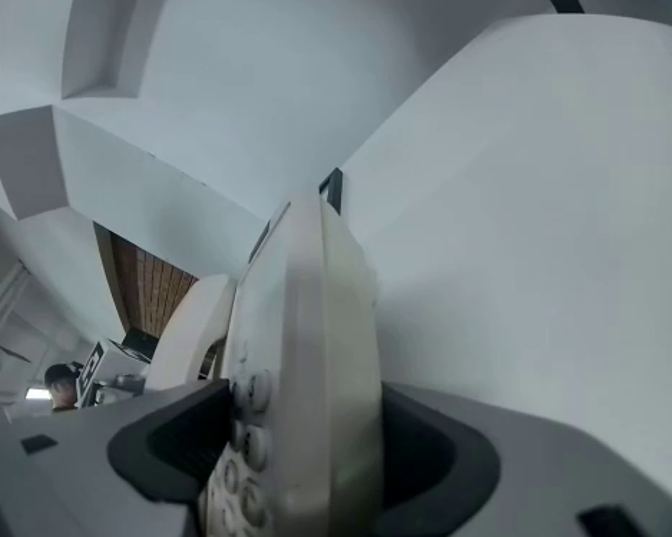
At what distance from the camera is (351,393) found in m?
0.066

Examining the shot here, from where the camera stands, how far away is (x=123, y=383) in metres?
0.120

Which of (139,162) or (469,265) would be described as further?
(139,162)

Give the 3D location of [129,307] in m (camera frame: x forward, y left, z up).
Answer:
(1.303, 1.720, -0.327)

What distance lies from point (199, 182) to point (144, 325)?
2.092 metres

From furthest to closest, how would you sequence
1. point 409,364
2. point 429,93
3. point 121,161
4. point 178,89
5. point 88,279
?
point 88,279
point 178,89
point 121,161
point 429,93
point 409,364

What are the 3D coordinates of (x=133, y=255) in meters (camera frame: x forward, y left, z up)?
(0.853, 1.071, 0.080)

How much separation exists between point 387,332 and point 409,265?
53mm

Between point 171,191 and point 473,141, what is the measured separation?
56.2cm

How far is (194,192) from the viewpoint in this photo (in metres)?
0.414

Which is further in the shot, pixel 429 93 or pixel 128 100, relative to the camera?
pixel 128 100

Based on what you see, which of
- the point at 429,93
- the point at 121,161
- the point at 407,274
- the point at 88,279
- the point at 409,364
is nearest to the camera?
the point at 409,364

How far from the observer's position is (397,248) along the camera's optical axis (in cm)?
18.2

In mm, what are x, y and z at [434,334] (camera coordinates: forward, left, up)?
(124, -59, -38)

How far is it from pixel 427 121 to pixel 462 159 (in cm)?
10.5

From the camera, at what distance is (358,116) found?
0.472m

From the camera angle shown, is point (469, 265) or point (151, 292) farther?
point (151, 292)

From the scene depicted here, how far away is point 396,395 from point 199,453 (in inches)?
2.93

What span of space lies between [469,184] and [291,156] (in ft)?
1.638

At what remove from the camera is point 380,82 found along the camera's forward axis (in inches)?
16.33

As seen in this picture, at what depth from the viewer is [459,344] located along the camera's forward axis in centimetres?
11.1

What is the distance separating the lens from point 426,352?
121mm

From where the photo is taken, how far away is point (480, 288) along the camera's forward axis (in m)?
0.117
